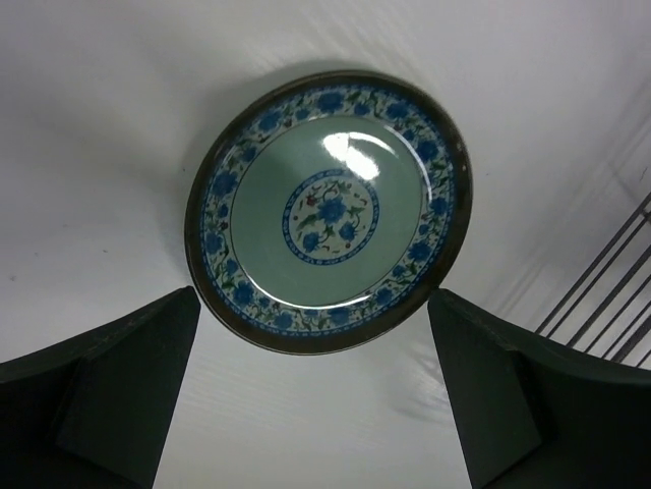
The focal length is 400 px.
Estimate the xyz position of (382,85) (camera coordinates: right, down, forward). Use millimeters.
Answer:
(24, -72, 179)

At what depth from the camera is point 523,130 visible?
229 mm

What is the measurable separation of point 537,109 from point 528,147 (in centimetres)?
2.1

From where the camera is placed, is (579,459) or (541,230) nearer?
(579,459)

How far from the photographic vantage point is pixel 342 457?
301 mm

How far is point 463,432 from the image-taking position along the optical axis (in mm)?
111

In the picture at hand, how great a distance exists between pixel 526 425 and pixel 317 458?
253 mm

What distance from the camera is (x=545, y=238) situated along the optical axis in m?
0.276

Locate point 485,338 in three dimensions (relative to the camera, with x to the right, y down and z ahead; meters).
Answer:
(0.037, 0.022, 0.093)

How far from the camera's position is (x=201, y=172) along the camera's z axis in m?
0.166

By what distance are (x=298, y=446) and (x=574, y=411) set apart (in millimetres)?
253

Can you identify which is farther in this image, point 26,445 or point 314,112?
point 314,112

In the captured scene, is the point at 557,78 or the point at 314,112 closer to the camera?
the point at 314,112

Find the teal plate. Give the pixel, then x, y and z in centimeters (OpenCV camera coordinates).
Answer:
[328, 210], at (-0.1, -1.8, 20.6)

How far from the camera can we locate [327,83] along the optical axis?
0.562 feet

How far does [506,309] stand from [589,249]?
8.0 cm

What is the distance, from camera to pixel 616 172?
27.3 centimetres

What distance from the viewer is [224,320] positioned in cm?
19.8
